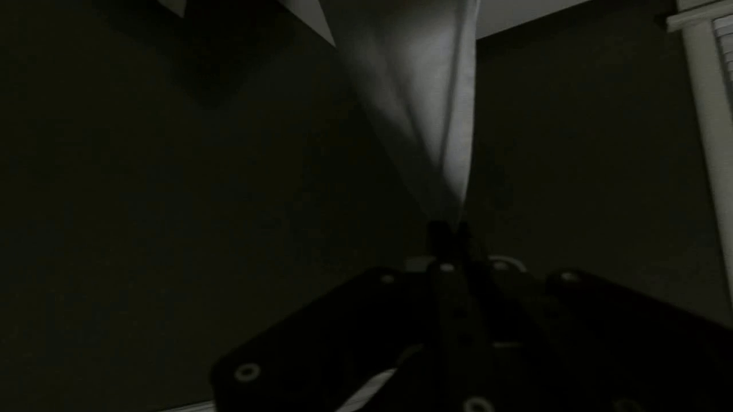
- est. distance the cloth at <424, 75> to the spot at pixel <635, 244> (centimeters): 94.5
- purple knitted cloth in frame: N.
